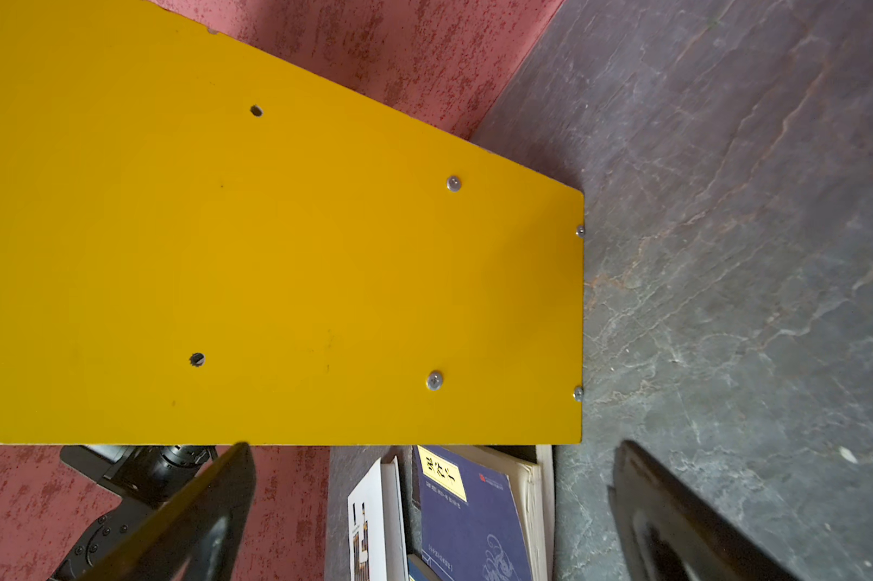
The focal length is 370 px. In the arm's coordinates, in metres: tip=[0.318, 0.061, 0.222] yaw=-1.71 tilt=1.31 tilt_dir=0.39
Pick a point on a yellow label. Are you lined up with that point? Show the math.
Yellow label: at (443, 473)
Where the gripper would land, going straight down: (803, 469)
Offset right in the image ≈ -0.271 m
Offset up in the image ≈ 0.003 m
Image right, in the arm's axes = (cos(yaw), sin(yaw)) = (cos(-1.71), sin(-1.71)) = (-0.139, -0.990)
Image up, in the arm's axes = (-sin(yaw), cos(yaw)) = (0.990, -0.139)
Move = offset right · image right + offset up · image up = -0.271 · (-0.139, -0.990) + 0.003 · (0.990, -0.139) = (0.041, 0.268) m
Goal = tip + move = (0.318, 0.061) + (0.041, 0.268) = (0.359, 0.329) m
Length of the move = √(0.041² + 0.268²) = 0.271 m
Lined up (within 0.02 m)? 0.271 ≥ 0.02, so no
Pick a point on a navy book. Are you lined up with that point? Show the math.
Navy book: at (475, 554)
Where the gripper would land, going straight down: (803, 469)
Offset right in the image ≈ -0.245 m
Offset up in the image ≈ -0.056 m
Image right, in the arm's axes = (cos(yaw), sin(yaw)) = (cos(-1.71), sin(-1.71)) = (-0.139, -0.990)
Image up, in the arm's axes = (-sin(yaw), cos(yaw)) = (0.990, -0.139)
Move = offset right · image right + offset up · image up = -0.245 · (-0.139, -0.990) + (-0.056) · (0.990, -0.139) = (-0.021, 0.250) m
Goal = tip + move = (0.318, 0.061) + (-0.021, 0.250) = (0.297, 0.311) m
Length of the move = √((-0.021)² + 0.250²) = 0.251 m
Lined up (within 0.02 m)? 0.251 ≥ 0.02, so no
